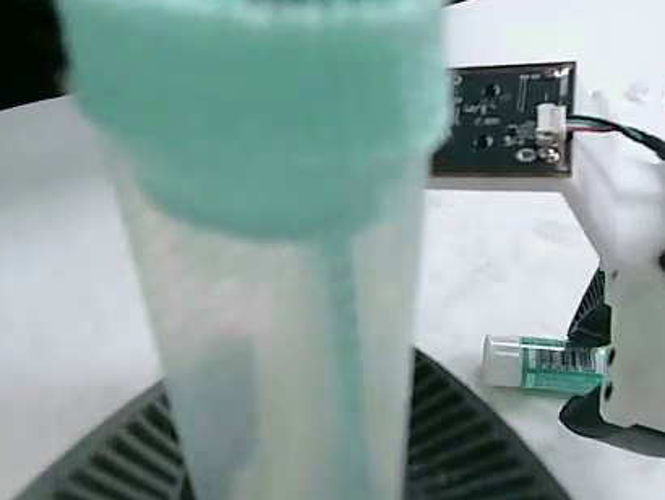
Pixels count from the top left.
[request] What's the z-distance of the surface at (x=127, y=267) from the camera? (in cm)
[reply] About 33.9 centimeters from the camera.
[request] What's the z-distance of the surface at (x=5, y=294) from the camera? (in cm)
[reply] About 32.7 centimeters from the camera.
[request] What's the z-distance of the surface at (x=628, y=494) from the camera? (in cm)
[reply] About 25.6 centimeters from the camera.
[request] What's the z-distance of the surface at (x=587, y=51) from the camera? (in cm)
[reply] About 47.9 centimeters from the camera.
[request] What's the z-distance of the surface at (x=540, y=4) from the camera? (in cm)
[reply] About 53.2 centimeters from the camera.
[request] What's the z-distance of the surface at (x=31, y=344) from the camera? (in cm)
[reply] About 30.5 centimeters from the camera.
